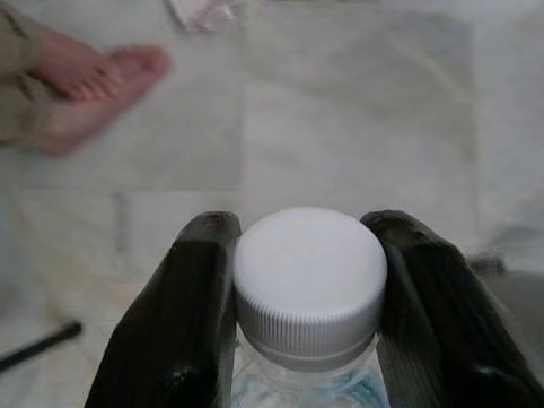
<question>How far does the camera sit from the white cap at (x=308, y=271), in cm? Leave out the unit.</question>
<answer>8</answer>
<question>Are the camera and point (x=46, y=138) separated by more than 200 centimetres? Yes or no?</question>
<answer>No</answer>
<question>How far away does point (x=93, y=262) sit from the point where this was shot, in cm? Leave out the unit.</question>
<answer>77</answer>
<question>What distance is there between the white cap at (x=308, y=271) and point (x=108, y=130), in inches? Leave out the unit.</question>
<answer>29</answer>
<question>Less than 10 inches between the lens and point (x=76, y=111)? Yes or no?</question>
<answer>No</answer>
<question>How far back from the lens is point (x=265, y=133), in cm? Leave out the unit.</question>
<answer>69</answer>
